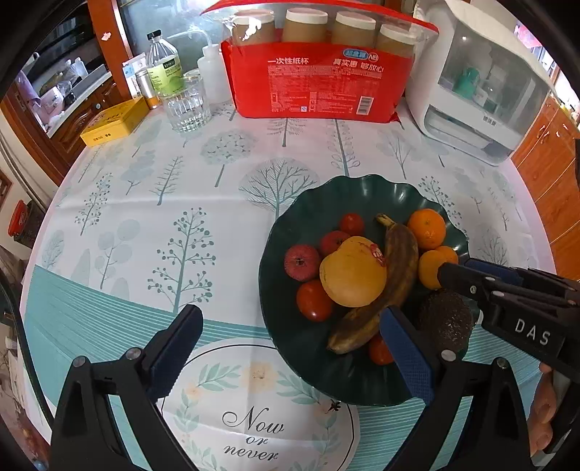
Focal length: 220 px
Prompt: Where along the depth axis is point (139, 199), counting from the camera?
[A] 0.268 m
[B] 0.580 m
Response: A

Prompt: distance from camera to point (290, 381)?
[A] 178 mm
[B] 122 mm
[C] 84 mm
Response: A

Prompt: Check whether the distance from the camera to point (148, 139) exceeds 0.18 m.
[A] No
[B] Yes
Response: B

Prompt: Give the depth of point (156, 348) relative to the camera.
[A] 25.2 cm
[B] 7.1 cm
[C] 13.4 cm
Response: B

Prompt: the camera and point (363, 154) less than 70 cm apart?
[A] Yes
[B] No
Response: A

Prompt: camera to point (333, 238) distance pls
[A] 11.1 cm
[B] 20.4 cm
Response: B

